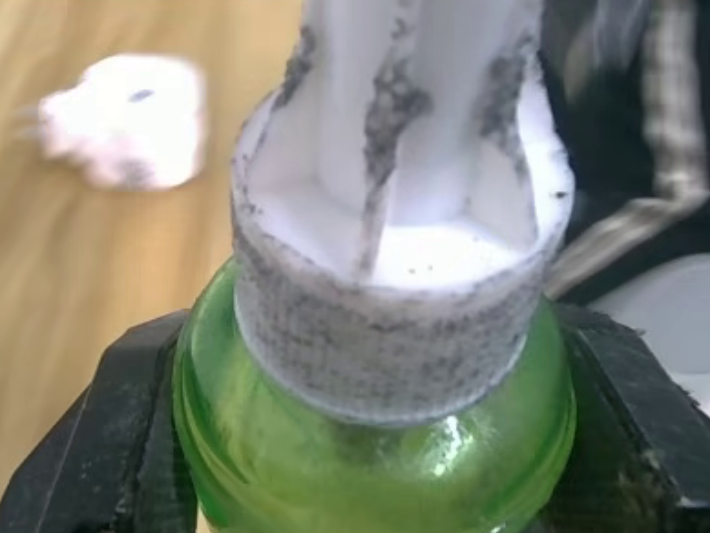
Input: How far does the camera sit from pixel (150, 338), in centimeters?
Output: 7.5 centimeters, roughly.
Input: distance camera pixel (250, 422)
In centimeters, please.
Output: About 6.5 centimeters.
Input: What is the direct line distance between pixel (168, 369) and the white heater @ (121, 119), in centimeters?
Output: About 27.6 centimeters, straight-line.
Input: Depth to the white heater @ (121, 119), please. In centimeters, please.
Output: I'd say 32.2 centimeters.
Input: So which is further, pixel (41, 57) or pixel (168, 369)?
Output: Looks like pixel (41, 57).
